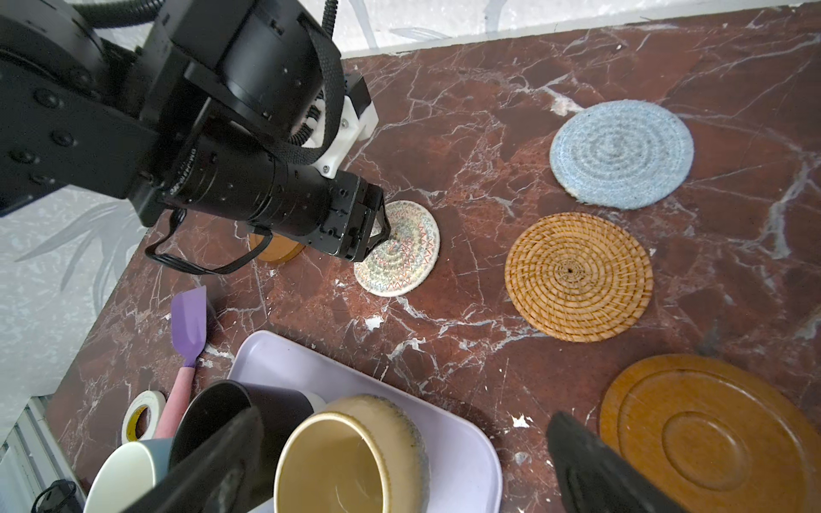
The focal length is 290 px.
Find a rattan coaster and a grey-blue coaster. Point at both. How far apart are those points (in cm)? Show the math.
Rattan coaster: at (577, 268), depth ≈ 24.5 cm
Grey-blue coaster: at (622, 146), depth ≈ 26.3 cm
Gap in the image plane ≈ 11.5 cm
Depth gap = 26.3 − 24.5 = 1.8 cm
Total distance = √(gap in the image plane² + depth gap²) = √(11.5² + 1.8²) = 11.6 cm
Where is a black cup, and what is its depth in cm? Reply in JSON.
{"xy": [283, 405], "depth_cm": 23.5}
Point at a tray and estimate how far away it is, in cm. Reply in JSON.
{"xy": [275, 362], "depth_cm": 33.7}
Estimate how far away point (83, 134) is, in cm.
11.5
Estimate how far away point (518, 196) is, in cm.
29.3
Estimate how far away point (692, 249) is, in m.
0.22
